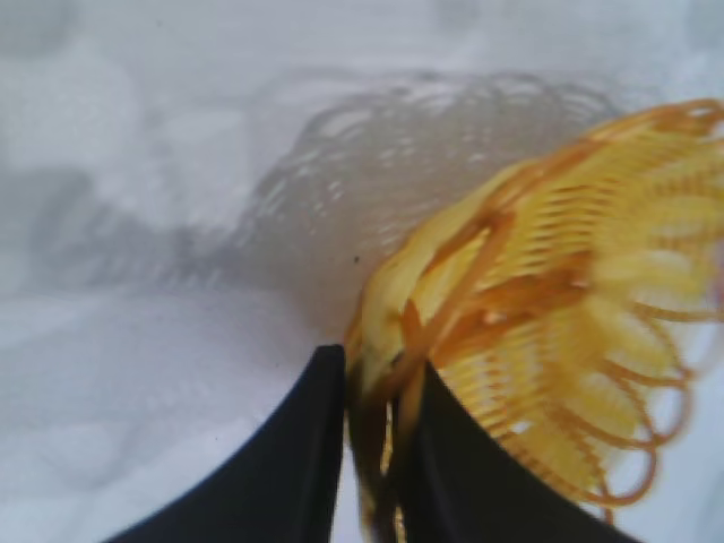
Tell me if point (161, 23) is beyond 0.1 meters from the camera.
yes
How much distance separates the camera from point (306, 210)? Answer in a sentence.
I'd say 0.169 meters.
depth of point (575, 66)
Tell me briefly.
Approximately 0.204 meters.
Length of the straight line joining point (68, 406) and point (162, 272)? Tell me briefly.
Roughly 0.041 meters in a straight line.
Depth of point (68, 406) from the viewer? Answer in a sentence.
The camera is 0.150 meters from point (68, 406).
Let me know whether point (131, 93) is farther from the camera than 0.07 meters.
yes
